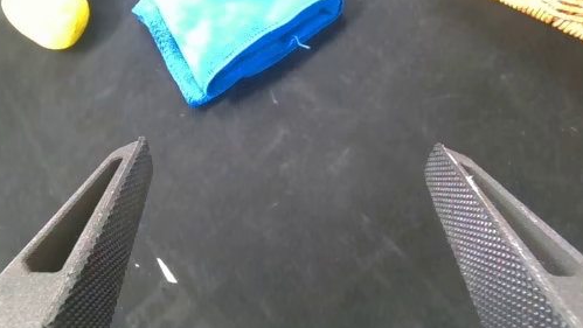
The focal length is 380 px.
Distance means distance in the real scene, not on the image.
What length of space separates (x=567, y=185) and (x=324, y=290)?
0.440 feet

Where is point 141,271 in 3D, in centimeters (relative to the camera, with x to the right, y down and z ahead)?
(-10.2, 7.3, 24.9)

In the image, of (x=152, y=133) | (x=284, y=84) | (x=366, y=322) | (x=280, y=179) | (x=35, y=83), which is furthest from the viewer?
(x=35, y=83)

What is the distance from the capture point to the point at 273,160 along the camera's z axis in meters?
0.25

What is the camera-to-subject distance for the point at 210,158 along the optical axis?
262mm

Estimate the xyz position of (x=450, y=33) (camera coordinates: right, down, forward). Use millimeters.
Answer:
(97, -80, 243)

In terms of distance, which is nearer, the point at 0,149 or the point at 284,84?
the point at 284,84

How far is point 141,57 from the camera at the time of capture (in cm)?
31.3

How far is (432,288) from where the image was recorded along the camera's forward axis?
0.655ft

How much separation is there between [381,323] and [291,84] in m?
0.16

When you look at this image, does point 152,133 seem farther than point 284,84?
Yes

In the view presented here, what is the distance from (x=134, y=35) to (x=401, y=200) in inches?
10.29

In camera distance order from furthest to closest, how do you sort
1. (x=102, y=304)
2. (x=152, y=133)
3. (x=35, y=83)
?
(x=35, y=83)
(x=152, y=133)
(x=102, y=304)

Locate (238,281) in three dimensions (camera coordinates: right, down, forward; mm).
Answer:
(-32, 72, 228)

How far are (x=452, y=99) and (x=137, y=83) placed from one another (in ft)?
0.77

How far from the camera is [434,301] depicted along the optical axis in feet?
0.65

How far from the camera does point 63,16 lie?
31.6 centimetres

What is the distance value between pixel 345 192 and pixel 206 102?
4.87 inches

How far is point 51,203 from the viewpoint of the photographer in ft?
0.96

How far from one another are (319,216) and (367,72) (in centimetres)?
9.8

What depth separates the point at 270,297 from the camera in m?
0.22

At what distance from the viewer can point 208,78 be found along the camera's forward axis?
24.9cm

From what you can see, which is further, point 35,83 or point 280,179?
point 35,83
